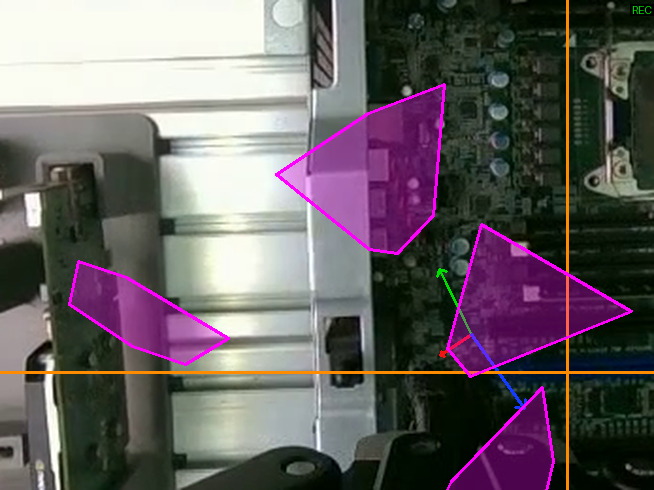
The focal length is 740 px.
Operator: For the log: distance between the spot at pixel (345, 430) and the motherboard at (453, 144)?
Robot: The motherboard at (453, 144) lies at a distance from the spot at pixel (345, 430) of about 0.175 metres.
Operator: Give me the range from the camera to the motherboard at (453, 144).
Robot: The estimated depth of the motherboard at (453, 144) from the camera is 0.345 metres.
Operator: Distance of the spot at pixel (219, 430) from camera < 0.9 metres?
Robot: yes
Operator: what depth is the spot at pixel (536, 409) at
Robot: Relative to the camera, the spot at pixel (536, 409) sits at a depth of 0.355 metres.
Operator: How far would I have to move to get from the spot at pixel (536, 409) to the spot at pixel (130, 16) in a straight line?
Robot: distance from the spot at pixel (536, 409) to the spot at pixel (130, 16) is roughly 0.277 metres
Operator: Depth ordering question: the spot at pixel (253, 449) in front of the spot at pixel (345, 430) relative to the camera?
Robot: no
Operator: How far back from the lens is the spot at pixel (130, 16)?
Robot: The distance between the camera and the spot at pixel (130, 16) comes out to 0.372 metres.
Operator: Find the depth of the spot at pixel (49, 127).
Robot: Looking through the camera, the spot at pixel (49, 127) is about 0.379 metres away.
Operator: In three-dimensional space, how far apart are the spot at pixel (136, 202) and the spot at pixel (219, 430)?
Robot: The direct distance between the spot at pixel (136, 202) and the spot at pixel (219, 430) works out to 0.122 metres.
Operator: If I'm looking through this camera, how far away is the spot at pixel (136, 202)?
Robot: Judging by eye, the spot at pixel (136, 202) is 0.376 metres from the camera.
